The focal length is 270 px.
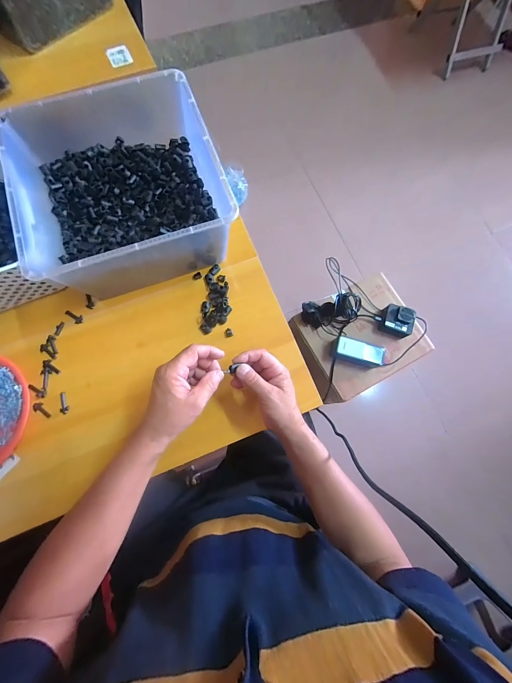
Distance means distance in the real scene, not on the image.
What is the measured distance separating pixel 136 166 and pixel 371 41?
206.8 centimetres

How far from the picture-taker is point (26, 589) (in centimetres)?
28.6

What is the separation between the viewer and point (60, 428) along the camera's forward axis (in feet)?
1.437

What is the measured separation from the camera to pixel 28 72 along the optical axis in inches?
24.42

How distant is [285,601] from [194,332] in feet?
1.219

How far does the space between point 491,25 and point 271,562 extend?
2.596 meters

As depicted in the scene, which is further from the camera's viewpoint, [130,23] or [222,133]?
[222,133]

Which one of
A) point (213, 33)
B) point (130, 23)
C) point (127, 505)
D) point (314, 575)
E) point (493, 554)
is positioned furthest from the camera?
point (213, 33)

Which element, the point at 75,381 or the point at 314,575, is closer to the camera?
the point at 314,575

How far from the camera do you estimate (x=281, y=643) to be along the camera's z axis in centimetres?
21.5

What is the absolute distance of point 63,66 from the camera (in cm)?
63.7

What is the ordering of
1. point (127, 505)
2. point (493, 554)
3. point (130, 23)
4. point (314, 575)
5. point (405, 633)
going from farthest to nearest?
point (493, 554)
point (130, 23)
point (127, 505)
point (314, 575)
point (405, 633)

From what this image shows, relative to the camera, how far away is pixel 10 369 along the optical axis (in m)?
0.437

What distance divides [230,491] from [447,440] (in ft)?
3.025

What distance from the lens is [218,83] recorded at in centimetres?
114.9

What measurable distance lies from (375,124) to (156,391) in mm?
2191

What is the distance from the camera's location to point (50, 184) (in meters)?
0.468

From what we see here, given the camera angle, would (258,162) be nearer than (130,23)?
No

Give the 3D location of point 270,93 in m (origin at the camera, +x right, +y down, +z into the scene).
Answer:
(0.068, -1.129, 1.244)

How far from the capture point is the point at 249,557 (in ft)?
1.052

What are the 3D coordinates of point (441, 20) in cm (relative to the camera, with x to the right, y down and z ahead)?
(91.2, -157.8, 134.3)

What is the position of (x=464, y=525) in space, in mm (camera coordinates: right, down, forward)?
(826, 729, 1083)

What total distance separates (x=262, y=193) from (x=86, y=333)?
3.231 feet
